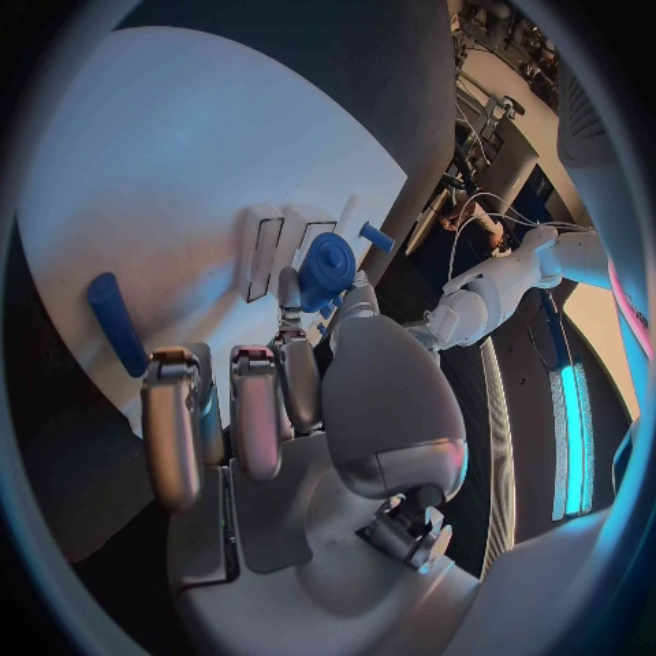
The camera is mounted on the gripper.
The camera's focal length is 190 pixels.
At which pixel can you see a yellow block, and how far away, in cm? no yellow block in this image
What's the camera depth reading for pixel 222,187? 7.0 centimetres
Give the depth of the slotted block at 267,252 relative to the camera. 10.9 centimetres
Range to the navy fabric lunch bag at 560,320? navy fabric lunch bag not visible
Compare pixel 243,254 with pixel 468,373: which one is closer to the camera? pixel 243,254
